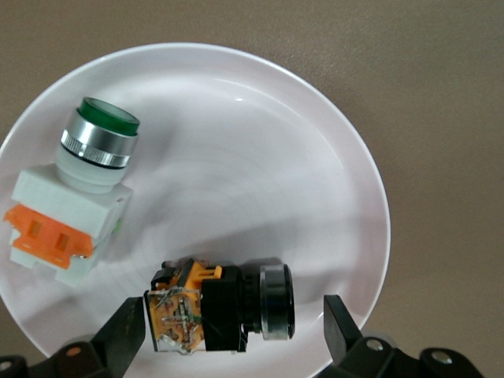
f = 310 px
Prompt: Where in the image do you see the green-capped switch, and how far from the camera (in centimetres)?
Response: (74, 197), 12.2 centimetres

